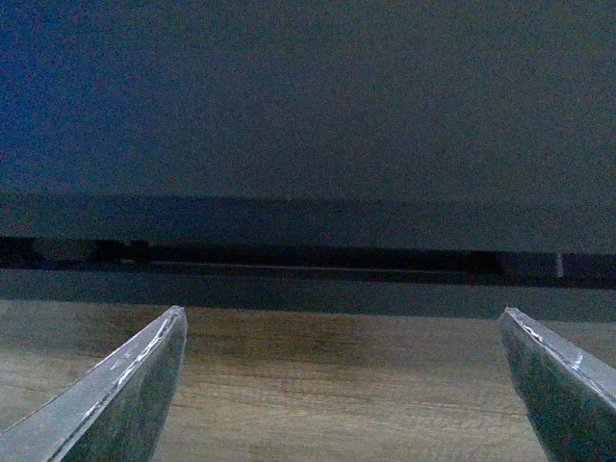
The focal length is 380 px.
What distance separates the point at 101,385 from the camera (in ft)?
0.23

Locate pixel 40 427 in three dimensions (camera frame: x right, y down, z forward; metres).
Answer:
(-0.043, 0.031, 0.061)

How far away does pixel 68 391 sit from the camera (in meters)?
0.07

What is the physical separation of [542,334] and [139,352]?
89 mm

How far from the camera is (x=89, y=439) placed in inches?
2.51

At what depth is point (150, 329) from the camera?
0.09 meters

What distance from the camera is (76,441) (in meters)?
0.06

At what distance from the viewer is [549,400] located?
0.272ft

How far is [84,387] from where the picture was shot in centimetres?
7.0

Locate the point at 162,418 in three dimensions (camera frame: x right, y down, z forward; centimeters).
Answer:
(-3.4, 4.3, 8.9)

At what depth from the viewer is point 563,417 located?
0.08 meters

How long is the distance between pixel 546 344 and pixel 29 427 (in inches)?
3.94

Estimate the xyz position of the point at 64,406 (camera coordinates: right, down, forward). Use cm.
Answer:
(-4.2, 3.0, 6.6)

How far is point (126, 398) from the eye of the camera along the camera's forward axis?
7.3 centimetres
